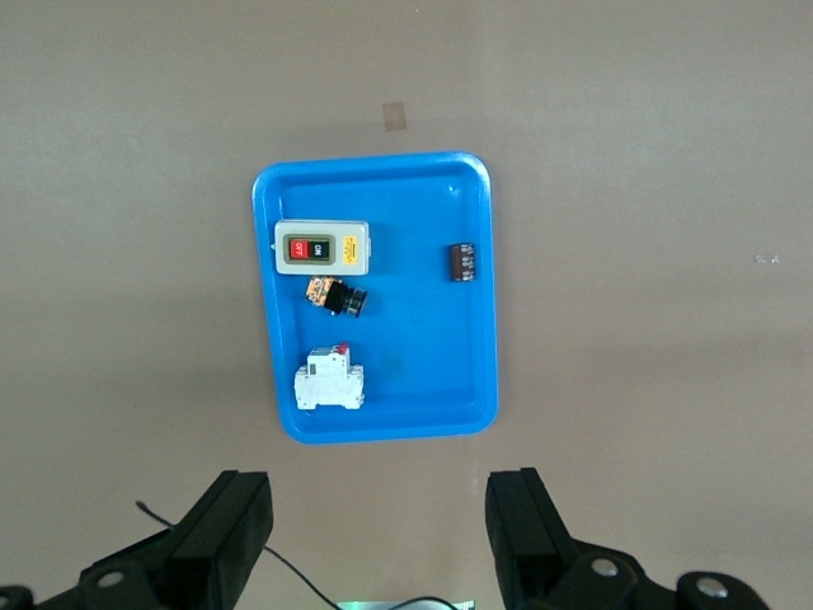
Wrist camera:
Question: How much jaw opening does the white breaker @ (329,384) require? [cm]
Answer: 8

Question: Tell me the distance from the viewpoint to the blue tray @ (483,318). [cm]
Answer: 58

Question: Find the distance between the white breaker @ (329,384) and the camera. [cm]
Answer: 58

Question: Taking depth into account, what's the distance between the blue tray @ (483,318) and the white breaker @ (329,384)? [cm]
Answer: 20

